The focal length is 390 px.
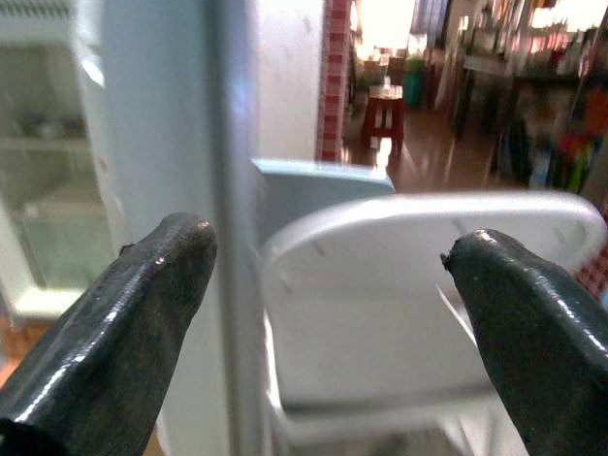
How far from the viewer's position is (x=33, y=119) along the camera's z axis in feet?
2.993

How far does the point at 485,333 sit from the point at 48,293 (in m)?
1.139

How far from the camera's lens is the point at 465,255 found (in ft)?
0.320

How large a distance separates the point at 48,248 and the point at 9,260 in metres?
0.085

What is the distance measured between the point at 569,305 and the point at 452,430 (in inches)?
39.57

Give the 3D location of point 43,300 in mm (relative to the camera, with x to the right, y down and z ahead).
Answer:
(-651, 180, 956)

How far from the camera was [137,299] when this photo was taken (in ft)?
0.216

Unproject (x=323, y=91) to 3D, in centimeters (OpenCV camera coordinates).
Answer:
(4.9, -35.5, 100.0)

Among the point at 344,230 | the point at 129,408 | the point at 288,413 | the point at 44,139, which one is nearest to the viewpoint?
the point at 129,408

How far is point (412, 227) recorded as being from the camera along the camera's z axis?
347 mm

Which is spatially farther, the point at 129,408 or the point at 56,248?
the point at 56,248

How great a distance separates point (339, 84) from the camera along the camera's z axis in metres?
0.987

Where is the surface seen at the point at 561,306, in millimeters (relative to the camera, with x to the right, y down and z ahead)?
(45, 14, 67)

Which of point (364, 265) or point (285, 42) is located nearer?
point (364, 265)

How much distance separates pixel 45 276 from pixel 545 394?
3.870ft

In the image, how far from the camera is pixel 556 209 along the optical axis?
1.193 ft

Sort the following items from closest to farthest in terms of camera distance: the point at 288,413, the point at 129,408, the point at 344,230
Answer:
the point at 129,408 → the point at 344,230 → the point at 288,413

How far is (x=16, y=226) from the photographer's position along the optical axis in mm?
897

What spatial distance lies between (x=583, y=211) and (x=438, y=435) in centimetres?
72.4

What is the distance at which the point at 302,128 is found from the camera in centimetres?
106.1

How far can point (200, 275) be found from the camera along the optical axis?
0.094 m

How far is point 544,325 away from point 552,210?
0.353 metres

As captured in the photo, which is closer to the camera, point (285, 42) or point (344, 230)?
point (344, 230)
